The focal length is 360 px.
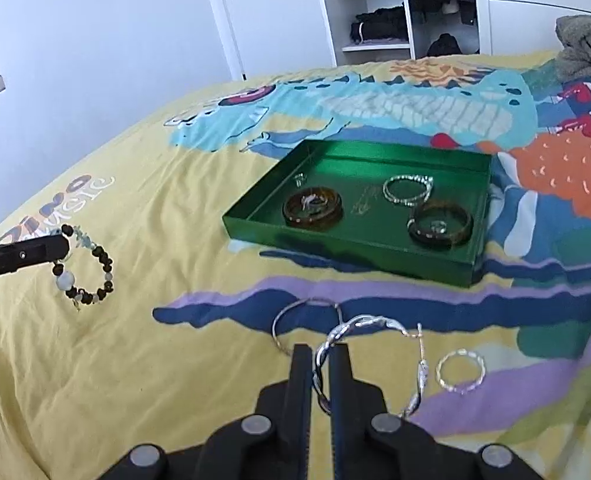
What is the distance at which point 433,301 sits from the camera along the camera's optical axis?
0.308 m

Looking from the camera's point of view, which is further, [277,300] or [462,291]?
[277,300]

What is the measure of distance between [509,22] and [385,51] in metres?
0.679

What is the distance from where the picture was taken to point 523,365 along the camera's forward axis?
22.9 centimetres

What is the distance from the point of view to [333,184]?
1.669ft

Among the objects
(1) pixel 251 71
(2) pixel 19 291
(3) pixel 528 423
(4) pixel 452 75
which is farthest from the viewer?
(1) pixel 251 71

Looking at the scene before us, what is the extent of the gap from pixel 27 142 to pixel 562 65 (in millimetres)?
2149

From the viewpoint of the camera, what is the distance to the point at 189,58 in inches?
88.50

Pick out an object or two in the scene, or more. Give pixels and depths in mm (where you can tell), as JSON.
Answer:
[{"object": "twisted silver bangle", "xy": [373, 321]}, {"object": "thin silver hoop", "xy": [304, 324]}, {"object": "green tray", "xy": [346, 247], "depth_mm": 367}, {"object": "silver bracelet", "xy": [405, 187]}, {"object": "dark beaded bracelet", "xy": [88, 267]}, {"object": "small silver ring", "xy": [460, 370]}]

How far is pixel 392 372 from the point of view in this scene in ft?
0.878

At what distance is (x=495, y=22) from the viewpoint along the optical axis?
1119mm

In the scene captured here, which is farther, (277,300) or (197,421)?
(277,300)

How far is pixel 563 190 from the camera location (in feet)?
1.132

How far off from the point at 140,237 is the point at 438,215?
0.431 meters

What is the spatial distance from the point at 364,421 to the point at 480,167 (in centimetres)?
46.2

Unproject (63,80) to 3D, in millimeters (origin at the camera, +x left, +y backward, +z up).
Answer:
(1269, -1521, 874)

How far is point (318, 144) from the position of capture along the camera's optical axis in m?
0.570

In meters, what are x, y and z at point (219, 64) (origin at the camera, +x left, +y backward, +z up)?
(0.601, -2.505, 1.356)
